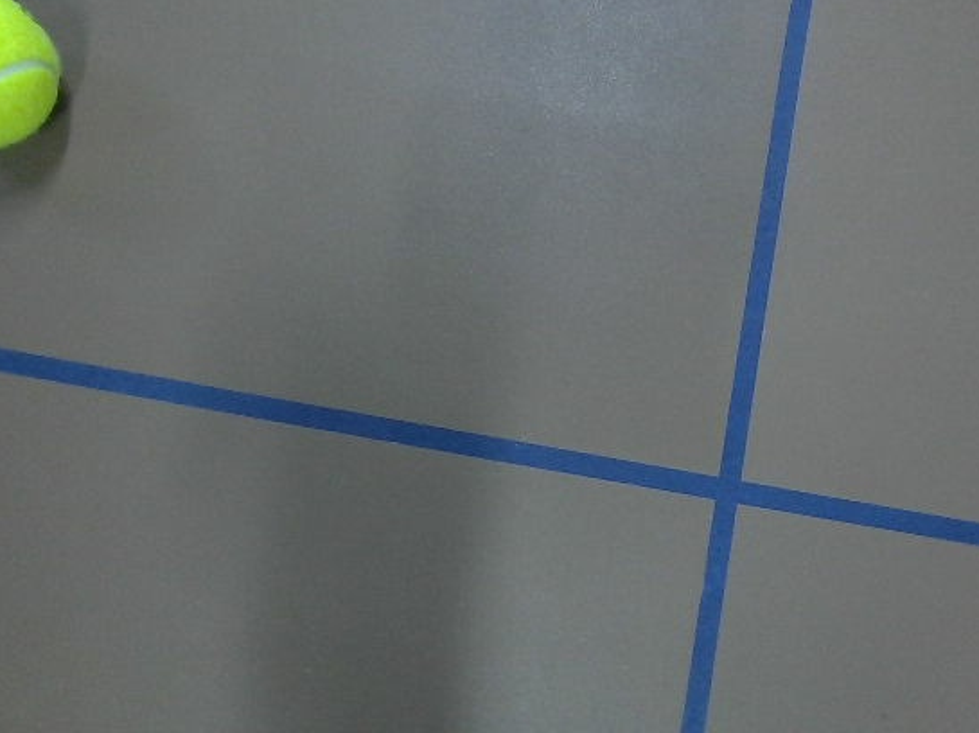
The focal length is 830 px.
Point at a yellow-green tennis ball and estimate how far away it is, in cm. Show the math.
Pixel: (22, 60)
Opposite edges: (22, 8), (22, 139)
Apparent size = 139 − 8 = 131 px
Physical size ≈ 5.2 cm
Distance = focal length × physical size / apparent size = 830 × 5.2 / 131 = 32.9 cm
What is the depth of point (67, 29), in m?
0.377
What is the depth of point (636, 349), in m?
0.374
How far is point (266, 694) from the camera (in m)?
0.350
